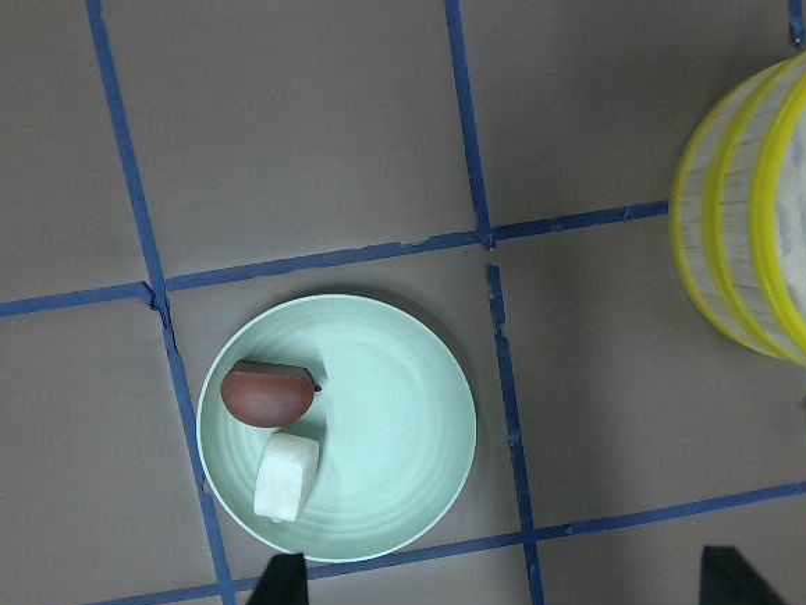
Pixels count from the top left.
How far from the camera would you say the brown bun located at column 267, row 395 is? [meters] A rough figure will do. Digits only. 0.45
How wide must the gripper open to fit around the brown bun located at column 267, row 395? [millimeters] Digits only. 63
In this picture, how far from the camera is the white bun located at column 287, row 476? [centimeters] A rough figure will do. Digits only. 45
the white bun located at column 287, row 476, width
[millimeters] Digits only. 38
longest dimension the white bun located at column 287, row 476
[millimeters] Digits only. 63
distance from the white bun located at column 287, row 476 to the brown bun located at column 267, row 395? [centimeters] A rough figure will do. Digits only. 6
